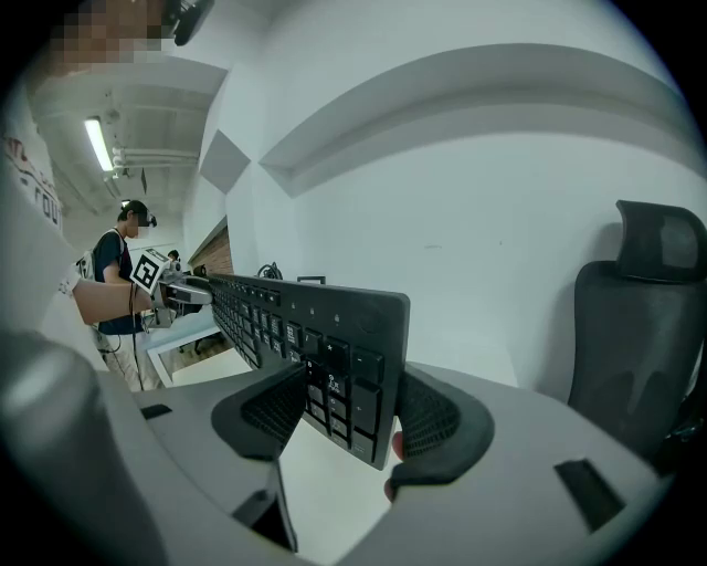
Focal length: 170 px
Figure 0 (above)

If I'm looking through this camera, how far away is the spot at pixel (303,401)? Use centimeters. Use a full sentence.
As far as I can tell, the spot at pixel (303,401) is 9.9 cm from the camera.
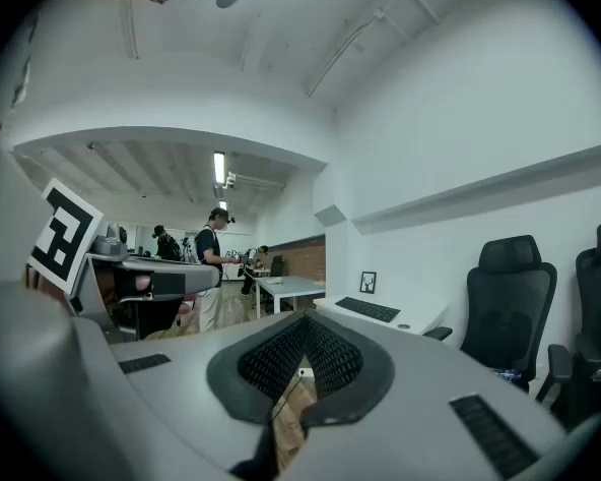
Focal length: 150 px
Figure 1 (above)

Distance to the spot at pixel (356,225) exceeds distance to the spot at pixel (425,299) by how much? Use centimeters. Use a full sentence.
Relative to the spot at pixel (425,299), the spot at pixel (356,225) is further back by 63.2 cm.
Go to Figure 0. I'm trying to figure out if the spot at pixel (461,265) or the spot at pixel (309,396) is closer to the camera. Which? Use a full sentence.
Of the spot at pixel (461,265) and the spot at pixel (309,396), nearest the camera position is the spot at pixel (309,396).
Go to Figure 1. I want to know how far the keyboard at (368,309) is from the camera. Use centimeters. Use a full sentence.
The z-distance from the camera to the keyboard at (368,309) is 86.0 cm.
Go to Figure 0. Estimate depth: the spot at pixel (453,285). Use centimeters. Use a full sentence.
The spot at pixel (453,285) has a depth from the camera of 41.7 cm.
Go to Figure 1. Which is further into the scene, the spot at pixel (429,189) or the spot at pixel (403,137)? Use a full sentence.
Given the spot at pixel (429,189) and the spot at pixel (403,137), the farther one from the lens is the spot at pixel (403,137).
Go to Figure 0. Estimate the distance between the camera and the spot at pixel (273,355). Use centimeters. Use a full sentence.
The distance between the lens and the spot at pixel (273,355) is 12.4 cm.
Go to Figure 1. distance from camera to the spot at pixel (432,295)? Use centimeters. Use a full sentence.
The camera's distance to the spot at pixel (432,295) comes out to 86.1 cm.
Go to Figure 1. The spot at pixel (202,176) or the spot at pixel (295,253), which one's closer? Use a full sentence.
Measured from the camera, the closer of the spot at pixel (295,253) and the spot at pixel (202,176) is the spot at pixel (295,253).
